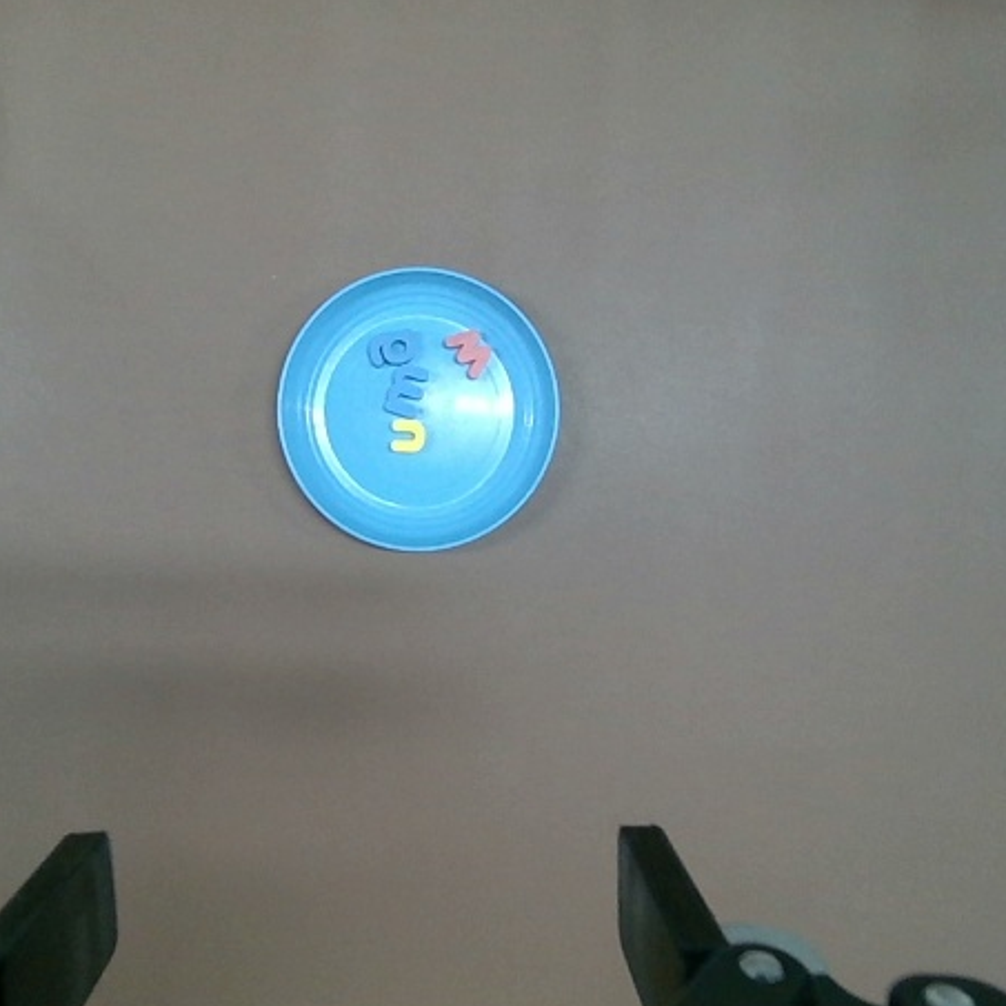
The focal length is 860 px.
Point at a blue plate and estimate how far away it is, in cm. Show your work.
Pixel: (354, 480)
Endpoints: (276, 409), (560, 409)
Size in pixels = 560 - 276 = 284 px
Actual size ~ 20.0 cm
Distance = focal length * actual size / size in pixels = 860 * 20.0 / 284 = 60.6 cm
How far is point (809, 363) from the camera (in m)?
0.614
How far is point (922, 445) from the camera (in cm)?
61.4
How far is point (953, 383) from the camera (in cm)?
61.1
